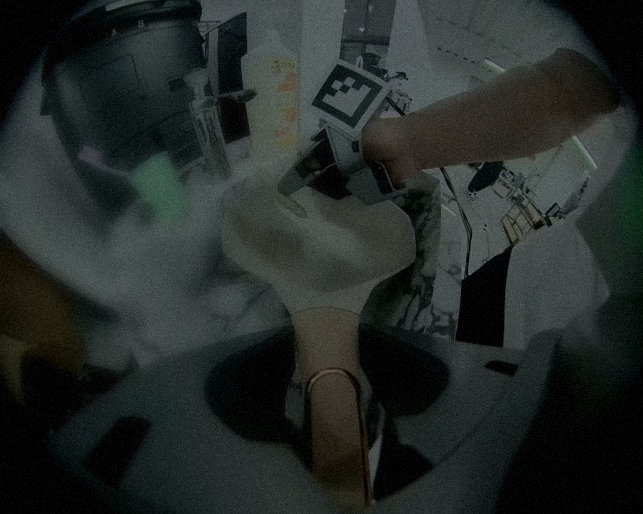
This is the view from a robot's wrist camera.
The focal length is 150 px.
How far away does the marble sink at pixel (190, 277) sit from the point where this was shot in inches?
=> about 9 in
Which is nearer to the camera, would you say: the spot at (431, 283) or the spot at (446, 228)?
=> the spot at (431, 283)
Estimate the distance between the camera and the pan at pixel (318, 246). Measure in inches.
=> about 13 in
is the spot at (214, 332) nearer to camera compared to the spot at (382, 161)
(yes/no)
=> no
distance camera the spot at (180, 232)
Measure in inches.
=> about 8 in
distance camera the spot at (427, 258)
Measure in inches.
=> about 6 in
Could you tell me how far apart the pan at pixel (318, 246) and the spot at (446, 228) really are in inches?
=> about 9 in
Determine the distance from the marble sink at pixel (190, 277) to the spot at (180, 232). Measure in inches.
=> about 4 in
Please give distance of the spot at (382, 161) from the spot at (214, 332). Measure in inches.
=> about 14 in
